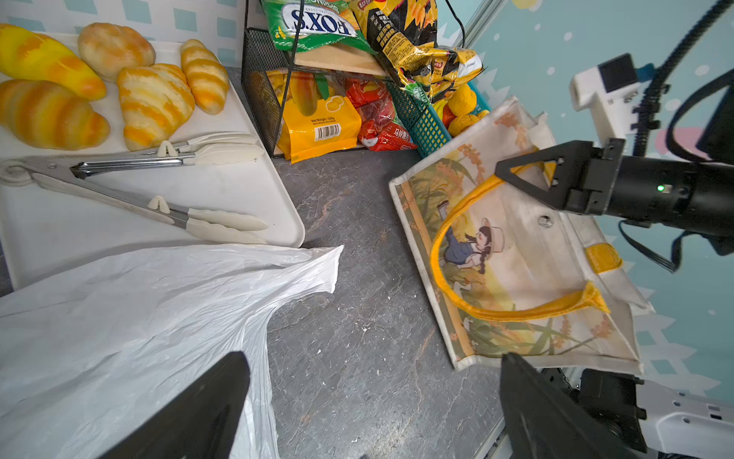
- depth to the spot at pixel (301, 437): 287 millimetres
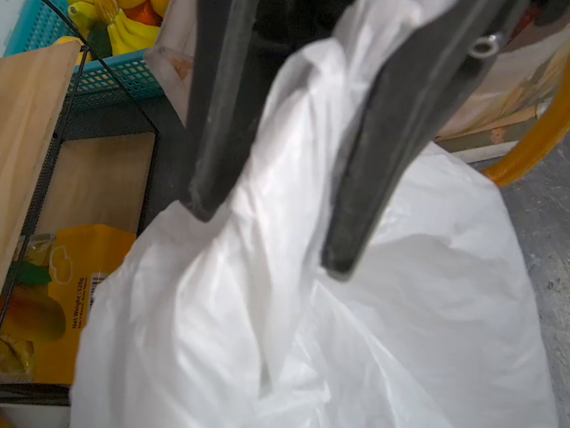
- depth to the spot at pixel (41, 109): 285 millimetres
